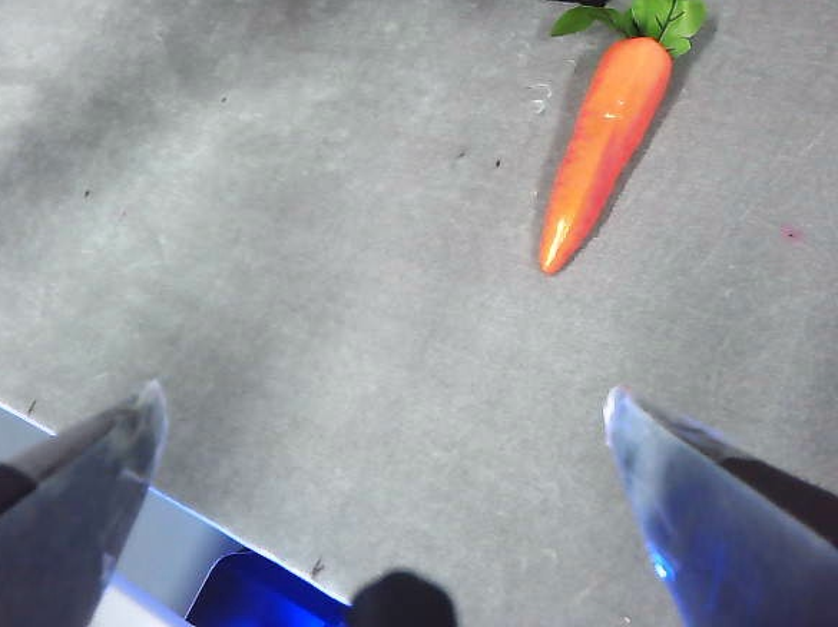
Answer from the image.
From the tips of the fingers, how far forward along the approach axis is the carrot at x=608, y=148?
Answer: Approx. 0.231 meters
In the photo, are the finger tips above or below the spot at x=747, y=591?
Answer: Above
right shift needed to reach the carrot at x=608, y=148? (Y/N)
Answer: Y
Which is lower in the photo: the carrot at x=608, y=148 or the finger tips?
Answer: The finger tips
